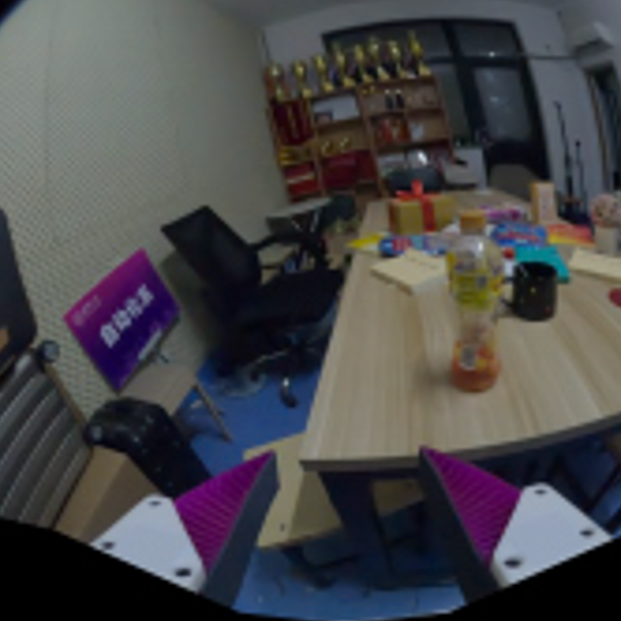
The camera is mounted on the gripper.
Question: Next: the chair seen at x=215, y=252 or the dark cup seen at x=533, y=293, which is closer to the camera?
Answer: the dark cup

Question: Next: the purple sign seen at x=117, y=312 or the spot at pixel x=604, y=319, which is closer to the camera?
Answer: the spot at pixel x=604, y=319

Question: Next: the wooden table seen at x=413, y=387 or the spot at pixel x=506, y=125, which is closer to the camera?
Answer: the wooden table seen at x=413, y=387

